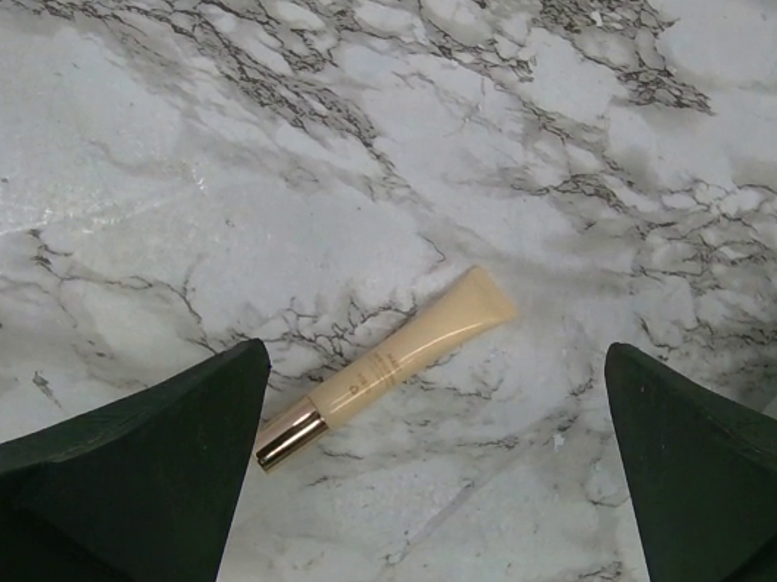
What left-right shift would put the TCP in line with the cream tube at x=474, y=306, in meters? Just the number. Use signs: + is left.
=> -0.013
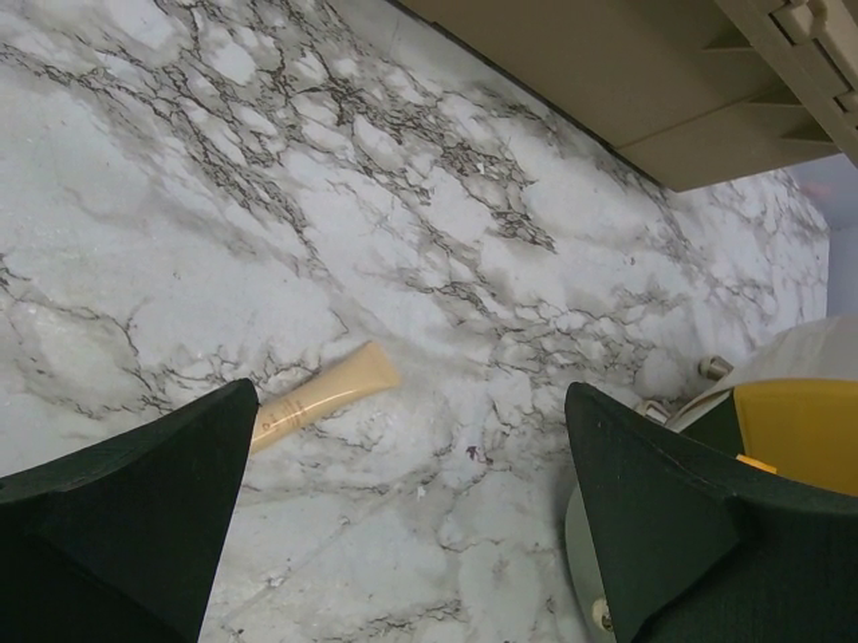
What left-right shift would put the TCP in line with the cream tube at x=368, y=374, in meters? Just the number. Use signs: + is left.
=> 0.030
